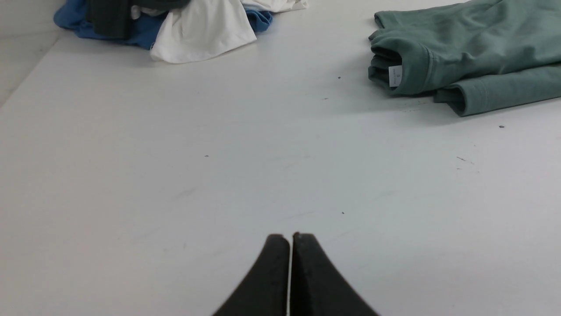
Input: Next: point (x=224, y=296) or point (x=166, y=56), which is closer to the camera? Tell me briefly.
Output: From the camera's viewpoint, the closer of point (x=224, y=296) and point (x=166, y=56) is point (x=224, y=296).
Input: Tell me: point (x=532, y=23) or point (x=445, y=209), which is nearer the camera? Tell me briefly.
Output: Of point (x=532, y=23) and point (x=445, y=209), the lower depth value goes to point (x=445, y=209).
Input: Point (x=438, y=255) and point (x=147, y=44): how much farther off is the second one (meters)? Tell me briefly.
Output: The depth gap between point (x=438, y=255) and the farther point (x=147, y=44) is 0.30 metres.
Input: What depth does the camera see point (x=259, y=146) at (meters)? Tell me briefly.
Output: From the lens, point (x=259, y=146) is about 0.37 metres away.
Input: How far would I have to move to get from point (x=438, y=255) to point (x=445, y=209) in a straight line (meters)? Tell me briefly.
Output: Measured point to point, point (x=438, y=255) and point (x=445, y=209) are 0.04 metres apart.
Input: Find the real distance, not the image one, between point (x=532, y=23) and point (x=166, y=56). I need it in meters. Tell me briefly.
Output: The real-world distance between point (x=532, y=23) and point (x=166, y=56) is approximately 0.43 metres.
